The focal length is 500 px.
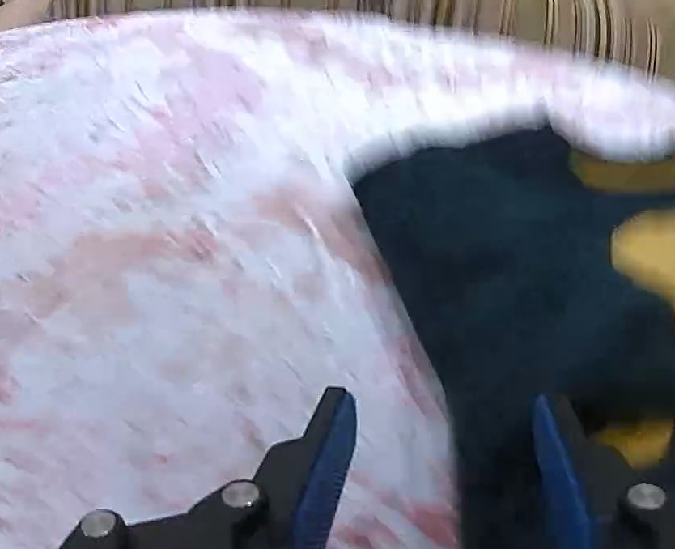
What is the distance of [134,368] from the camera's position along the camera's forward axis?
17.5 cm

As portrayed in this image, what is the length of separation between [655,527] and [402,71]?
348mm

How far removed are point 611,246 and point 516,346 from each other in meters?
0.082

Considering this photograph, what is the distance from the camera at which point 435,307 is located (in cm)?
19.0

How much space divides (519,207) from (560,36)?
1.732ft

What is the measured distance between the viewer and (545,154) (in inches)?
9.54

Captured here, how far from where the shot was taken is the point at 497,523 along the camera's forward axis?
136mm

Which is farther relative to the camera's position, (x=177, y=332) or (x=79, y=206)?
(x=79, y=206)

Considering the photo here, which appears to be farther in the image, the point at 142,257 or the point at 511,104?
the point at 511,104

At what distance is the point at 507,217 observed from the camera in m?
0.208

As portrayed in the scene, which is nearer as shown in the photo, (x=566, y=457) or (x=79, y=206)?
(x=566, y=457)

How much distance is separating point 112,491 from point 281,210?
146 millimetres

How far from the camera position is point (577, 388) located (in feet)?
0.505

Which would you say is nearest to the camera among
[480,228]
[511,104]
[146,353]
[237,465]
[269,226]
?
[237,465]

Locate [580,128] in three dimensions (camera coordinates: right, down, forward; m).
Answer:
(0.171, -0.108, 0.318)

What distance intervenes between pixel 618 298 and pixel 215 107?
255mm

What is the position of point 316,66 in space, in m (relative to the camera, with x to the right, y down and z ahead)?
(-0.021, -0.151, 0.346)

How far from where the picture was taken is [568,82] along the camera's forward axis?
0.374 metres

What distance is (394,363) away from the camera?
182 mm

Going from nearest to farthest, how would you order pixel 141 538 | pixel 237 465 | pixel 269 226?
pixel 141 538 < pixel 237 465 < pixel 269 226

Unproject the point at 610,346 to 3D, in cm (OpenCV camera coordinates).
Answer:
(9.8, 2.7, 16.1)

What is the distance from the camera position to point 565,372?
6.21 inches

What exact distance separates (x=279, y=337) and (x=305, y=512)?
110 mm
